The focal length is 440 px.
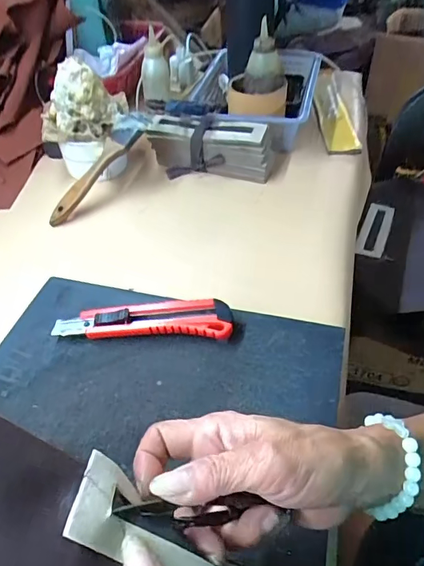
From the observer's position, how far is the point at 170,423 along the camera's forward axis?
23.7 cm

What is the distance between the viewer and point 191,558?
18.8 centimetres

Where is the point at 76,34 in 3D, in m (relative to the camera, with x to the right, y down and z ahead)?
(-0.202, -0.371, 0.650)

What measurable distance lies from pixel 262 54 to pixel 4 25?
0.366 meters

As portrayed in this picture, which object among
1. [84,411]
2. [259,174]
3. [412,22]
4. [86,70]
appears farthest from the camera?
[412,22]

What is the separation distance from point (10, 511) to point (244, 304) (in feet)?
1.705

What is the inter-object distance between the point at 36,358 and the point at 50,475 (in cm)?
21.6

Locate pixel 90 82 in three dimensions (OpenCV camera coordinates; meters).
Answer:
(-0.142, -0.232, 0.507)

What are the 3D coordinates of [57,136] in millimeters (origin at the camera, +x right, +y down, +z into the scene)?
(-191, -181, 540)

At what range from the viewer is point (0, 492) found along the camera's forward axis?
0.534 ft

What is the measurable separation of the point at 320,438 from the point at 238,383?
142mm

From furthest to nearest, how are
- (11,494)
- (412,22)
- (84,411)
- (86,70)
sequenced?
(412,22)
(86,70)
(84,411)
(11,494)

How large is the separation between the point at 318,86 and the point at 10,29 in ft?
1.613

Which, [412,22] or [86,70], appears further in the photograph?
[412,22]

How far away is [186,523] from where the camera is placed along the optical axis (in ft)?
0.675

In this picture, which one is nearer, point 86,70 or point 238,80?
point 86,70

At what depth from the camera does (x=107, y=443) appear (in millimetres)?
326

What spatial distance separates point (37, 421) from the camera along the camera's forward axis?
341 mm

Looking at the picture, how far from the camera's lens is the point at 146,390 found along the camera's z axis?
353 mm

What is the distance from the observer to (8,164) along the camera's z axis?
2.035ft

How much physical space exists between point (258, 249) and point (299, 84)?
12.54 inches

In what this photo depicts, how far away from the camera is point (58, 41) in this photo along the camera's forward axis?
63.6cm
